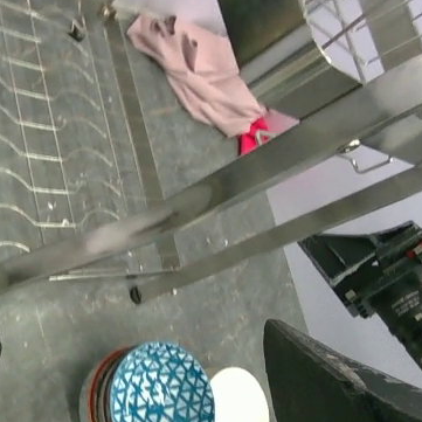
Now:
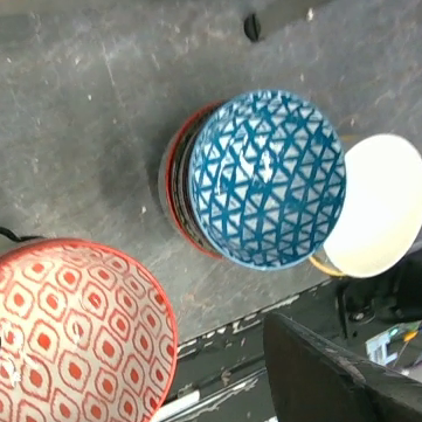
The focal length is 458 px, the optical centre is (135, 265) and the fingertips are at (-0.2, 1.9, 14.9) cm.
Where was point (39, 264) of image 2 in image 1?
out of view
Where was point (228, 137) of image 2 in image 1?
[130, 373]
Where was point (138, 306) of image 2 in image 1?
out of view
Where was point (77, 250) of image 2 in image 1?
out of view
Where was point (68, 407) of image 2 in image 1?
out of view
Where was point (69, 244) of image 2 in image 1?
out of view
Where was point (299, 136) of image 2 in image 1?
[179, 371]
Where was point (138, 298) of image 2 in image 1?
out of view
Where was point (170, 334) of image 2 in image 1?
out of view
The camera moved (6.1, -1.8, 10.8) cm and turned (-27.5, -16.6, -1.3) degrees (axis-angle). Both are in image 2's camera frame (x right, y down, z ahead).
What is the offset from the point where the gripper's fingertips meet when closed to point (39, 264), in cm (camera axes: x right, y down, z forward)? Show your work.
Match in image 1: out of view, so can't triangulate
Depth by eye ≈ 23.5 cm
Right of the camera = (x - centre x) · depth / focal length = (39 - 135) · 23.5 / 458 = -4.9 cm
Down from the camera = (y - centre y) · depth / focal length = (264 - 265) · 23.5 / 458 = -0.1 cm
From the fingertips = (right, down, depth) - fingertips = (-4.9, -0.1, 23.5) - (-0.2, 1.9, 14.9) = (-4.7, -2.0, 8.6) cm
Between the fingers? no
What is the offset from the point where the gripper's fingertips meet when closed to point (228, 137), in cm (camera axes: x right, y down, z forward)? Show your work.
Match in image 1: (130, 373)
Lens distortion: small
With the camera's turn undone = (130, 373) rotated by (27.5, 16.6, 1.3) degrees = (269, 149)
Shift in x = 269 - 228 = 41 px
Pixels from centre = 269 - 135 = 134 px
Depth = (focal length · move right - pixels from centre · move ahead) / shift = (458 · 6.1 - 134 · 10.8) / 41 = (2793.8 - 1447.2) / 41 = 1346.6 / 41 = 32.8 cm
Right of the camera = (x - centre x) · depth / focal length = (228 - 135) · 32.8 / 458 = 6.7 cm
Down from the camera = (y - centre y) · depth / focal length = (137 - 265) · 32.8 / 458 = -9.2 cm
From the fingertips = (right, down, depth) - fingertips = (6.7, -9.2, 32.8) - (-0.2, 1.9, 14.9) = (6.9, -11.1, 17.9) cm
Between the fingers? no
